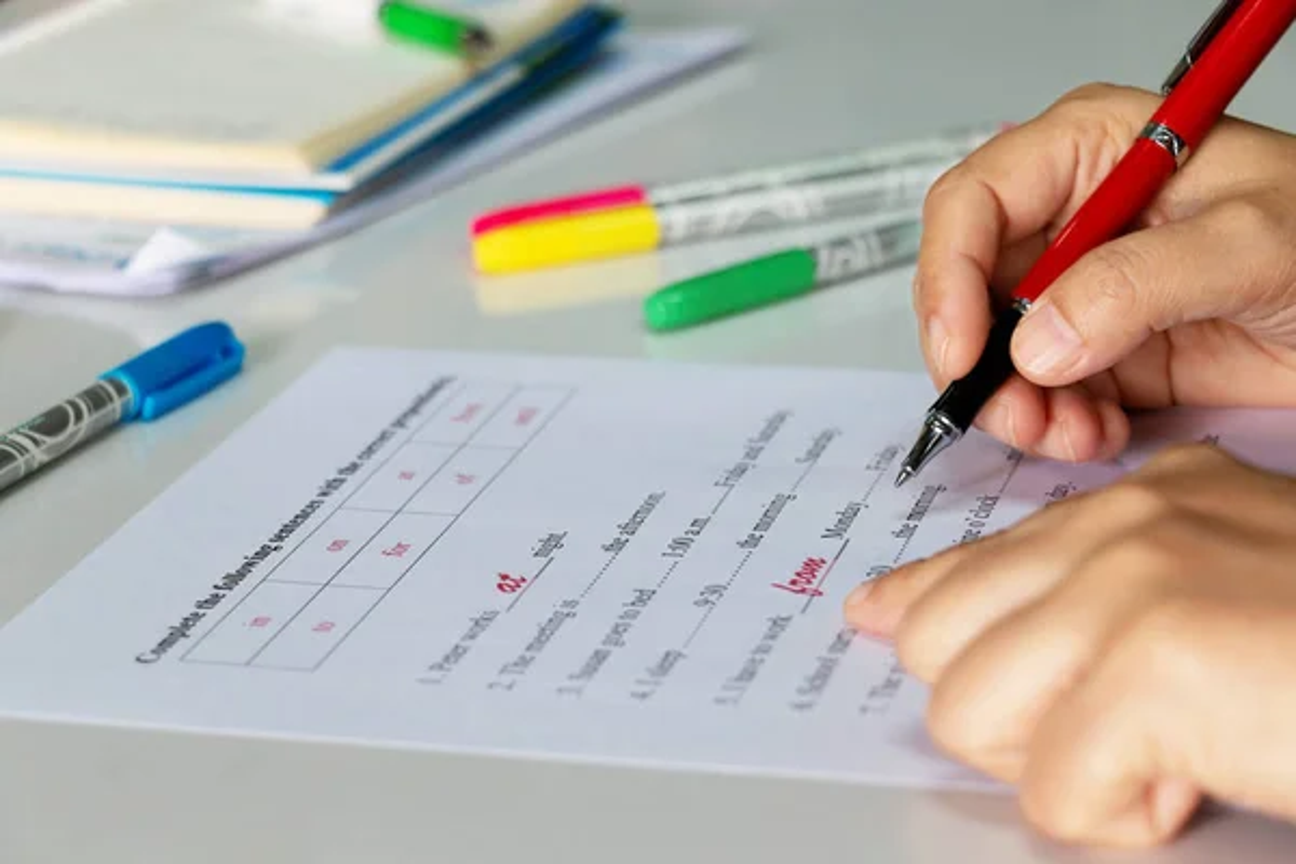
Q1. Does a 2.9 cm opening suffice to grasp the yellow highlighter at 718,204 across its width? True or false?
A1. true

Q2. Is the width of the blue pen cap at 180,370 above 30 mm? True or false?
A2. false

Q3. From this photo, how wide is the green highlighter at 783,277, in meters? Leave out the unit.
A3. 0.011

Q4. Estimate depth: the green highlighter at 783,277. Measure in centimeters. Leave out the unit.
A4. 67.4

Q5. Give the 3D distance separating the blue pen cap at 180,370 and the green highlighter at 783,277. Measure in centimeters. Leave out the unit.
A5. 13.4

